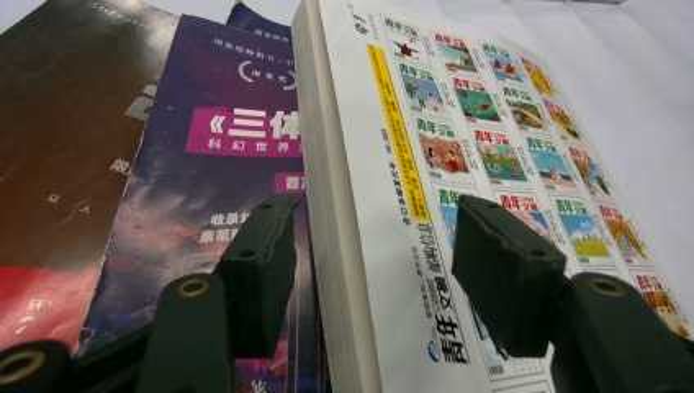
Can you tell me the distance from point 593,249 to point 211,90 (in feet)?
0.62

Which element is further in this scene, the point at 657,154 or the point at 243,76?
the point at 657,154

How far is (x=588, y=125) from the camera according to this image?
10.19 inches

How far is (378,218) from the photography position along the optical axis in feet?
0.42

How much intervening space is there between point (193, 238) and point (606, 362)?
119 mm

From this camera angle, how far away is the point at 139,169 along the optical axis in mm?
131

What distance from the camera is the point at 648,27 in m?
0.37

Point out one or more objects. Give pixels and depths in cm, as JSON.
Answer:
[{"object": "purple magazine", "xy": [221, 156], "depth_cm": 14.5}, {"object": "dark magazine", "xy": [71, 138], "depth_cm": 15.5}]

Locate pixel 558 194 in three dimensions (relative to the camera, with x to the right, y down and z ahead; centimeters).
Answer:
(10.5, -0.2, 17.5)

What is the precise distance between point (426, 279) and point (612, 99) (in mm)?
273

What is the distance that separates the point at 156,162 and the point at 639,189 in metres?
0.28

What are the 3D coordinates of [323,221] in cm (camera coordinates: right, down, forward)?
(-0.9, 0.9, 13.7)

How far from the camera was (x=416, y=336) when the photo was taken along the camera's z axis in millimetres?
113

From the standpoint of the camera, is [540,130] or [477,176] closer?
[477,176]

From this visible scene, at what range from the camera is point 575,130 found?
0.701 ft

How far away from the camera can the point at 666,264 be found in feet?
0.67

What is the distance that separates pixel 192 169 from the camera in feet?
0.45

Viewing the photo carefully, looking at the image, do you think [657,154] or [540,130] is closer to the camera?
[540,130]
